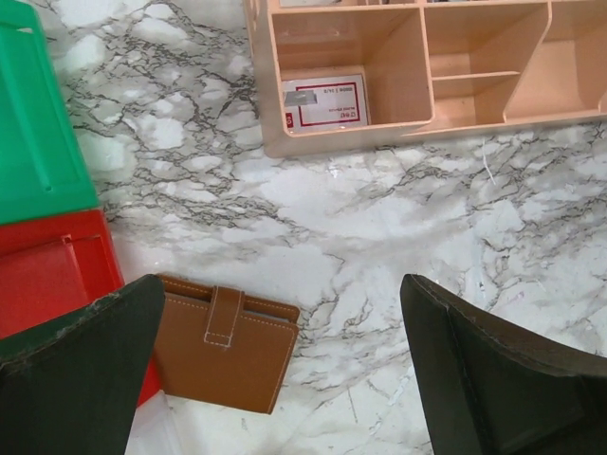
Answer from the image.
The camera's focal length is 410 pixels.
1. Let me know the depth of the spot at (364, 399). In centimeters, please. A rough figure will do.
32 centimetres
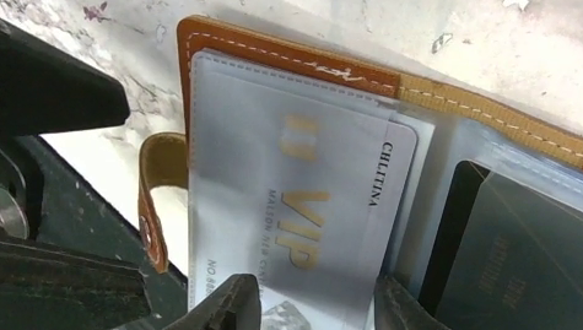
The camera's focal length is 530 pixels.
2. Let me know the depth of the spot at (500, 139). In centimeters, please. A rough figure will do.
11 centimetres
